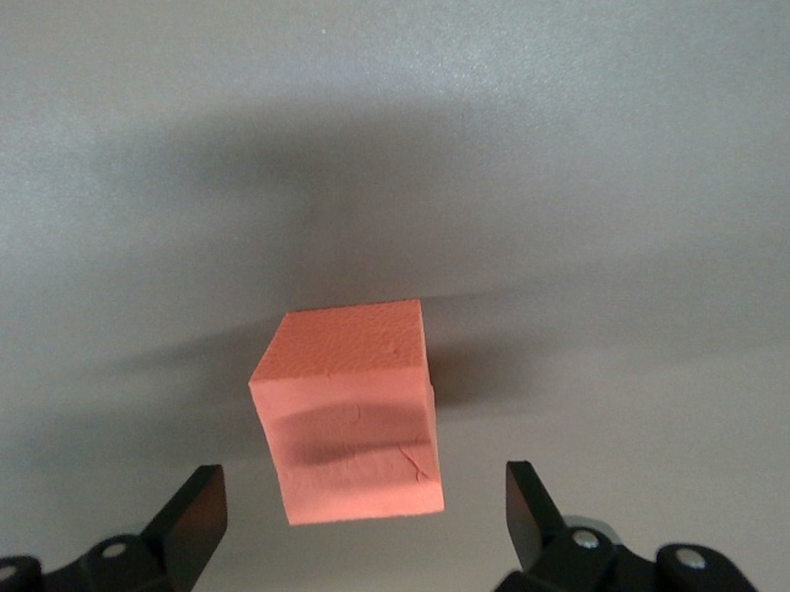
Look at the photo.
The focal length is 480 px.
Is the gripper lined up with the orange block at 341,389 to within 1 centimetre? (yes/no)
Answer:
no
